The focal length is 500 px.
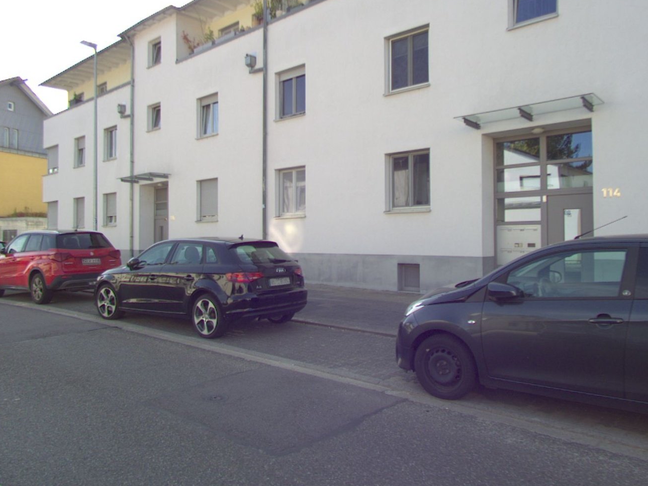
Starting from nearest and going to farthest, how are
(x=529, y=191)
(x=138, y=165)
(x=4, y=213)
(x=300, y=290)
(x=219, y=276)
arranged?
(x=219, y=276) < (x=300, y=290) < (x=529, y=191) < (x=138, y=165) < (x=4, y=213)

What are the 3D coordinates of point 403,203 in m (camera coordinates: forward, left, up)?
(11.86, -1.90, 0.92)

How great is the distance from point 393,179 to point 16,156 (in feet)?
107

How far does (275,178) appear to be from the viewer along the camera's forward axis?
46.5ft

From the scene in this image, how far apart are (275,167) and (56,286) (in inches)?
252

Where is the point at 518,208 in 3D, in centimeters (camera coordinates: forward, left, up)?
(1179, -458, 80)

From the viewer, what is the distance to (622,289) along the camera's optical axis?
145 inches

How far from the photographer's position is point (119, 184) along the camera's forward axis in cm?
2001

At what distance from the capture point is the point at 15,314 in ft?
29.8

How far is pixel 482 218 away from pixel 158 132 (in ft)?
41.9

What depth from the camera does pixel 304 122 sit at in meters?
13.4

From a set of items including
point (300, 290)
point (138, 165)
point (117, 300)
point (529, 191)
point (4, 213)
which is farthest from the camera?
point (4, 213)

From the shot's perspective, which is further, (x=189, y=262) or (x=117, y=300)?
(x=117, y=300)

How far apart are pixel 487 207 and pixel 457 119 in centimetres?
191

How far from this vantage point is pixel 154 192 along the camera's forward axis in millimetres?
19552

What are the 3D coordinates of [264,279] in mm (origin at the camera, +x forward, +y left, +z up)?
(7075, 845, -508)

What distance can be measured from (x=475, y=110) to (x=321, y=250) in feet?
16.8

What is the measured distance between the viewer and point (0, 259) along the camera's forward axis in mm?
11641

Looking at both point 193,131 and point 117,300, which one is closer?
point 117,300

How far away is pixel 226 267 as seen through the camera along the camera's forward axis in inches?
270

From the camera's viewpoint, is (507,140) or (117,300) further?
(507,140)

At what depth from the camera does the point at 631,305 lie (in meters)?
3.55

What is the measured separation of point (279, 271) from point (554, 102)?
6068mm
